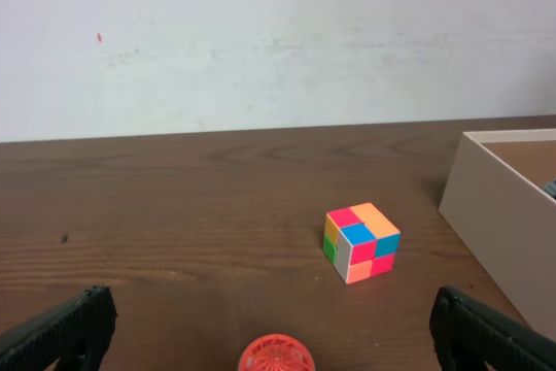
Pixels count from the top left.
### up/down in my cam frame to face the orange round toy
down

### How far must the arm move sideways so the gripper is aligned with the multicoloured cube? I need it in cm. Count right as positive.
8.3

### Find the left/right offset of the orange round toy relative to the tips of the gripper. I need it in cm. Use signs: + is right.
0.6

